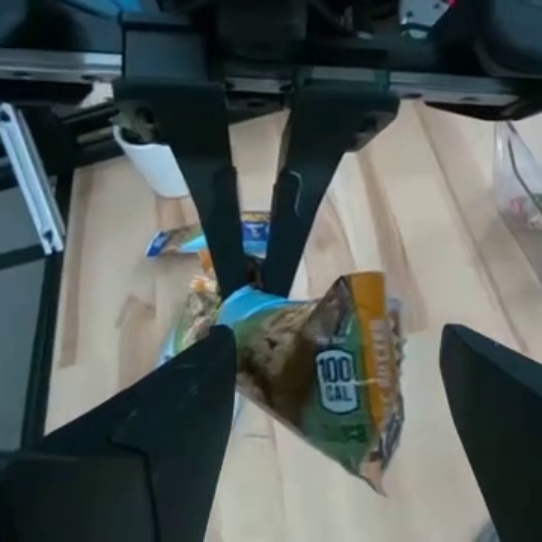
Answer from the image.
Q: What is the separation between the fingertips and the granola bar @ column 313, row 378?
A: about 11 mm
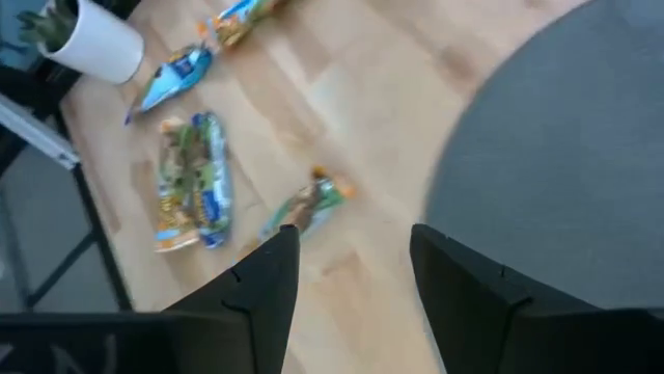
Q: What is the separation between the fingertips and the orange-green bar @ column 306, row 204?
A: about 152 mm
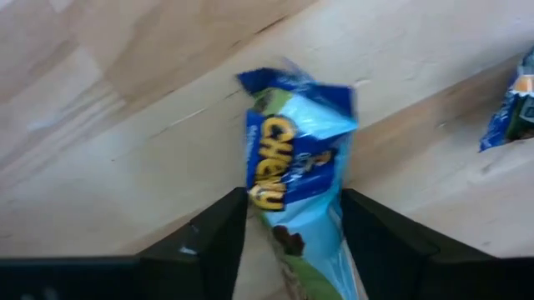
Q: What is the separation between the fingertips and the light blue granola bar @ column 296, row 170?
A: about 28 mm
